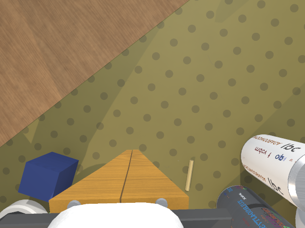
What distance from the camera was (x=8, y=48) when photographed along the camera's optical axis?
114.0 centimetres

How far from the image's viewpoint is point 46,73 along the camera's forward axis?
1136mm

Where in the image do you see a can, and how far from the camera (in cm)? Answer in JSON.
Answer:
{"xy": [277, 165], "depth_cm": 19.4}

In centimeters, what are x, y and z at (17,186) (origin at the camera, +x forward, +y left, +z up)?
(30.0, 24.9, -13.3)

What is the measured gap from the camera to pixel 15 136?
297mm

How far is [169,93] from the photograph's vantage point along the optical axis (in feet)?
0.93

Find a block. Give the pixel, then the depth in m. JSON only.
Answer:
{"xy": [47, 176], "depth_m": 0.237}

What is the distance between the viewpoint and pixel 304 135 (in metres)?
0.28

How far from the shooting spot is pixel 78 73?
112.7 cm

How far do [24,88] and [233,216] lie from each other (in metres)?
1.41

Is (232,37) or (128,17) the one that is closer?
(232,37)

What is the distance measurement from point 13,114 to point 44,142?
116.8 cm

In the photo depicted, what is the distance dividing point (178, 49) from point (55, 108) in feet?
0.80

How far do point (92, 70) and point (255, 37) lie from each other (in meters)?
1.05

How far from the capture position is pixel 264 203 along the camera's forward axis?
0.23 metres

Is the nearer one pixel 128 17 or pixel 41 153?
pixel 41 153

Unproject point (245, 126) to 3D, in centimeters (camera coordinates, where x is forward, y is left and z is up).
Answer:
(28.0, -16.0, -2.2)

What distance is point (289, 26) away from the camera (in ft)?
0.89
